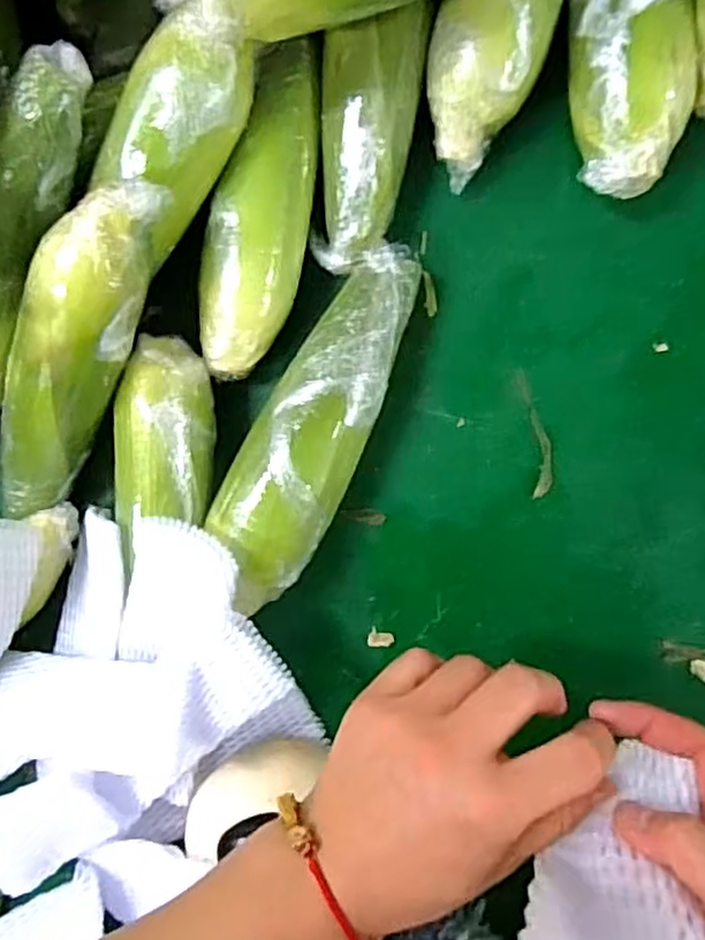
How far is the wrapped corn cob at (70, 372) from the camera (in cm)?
42.4
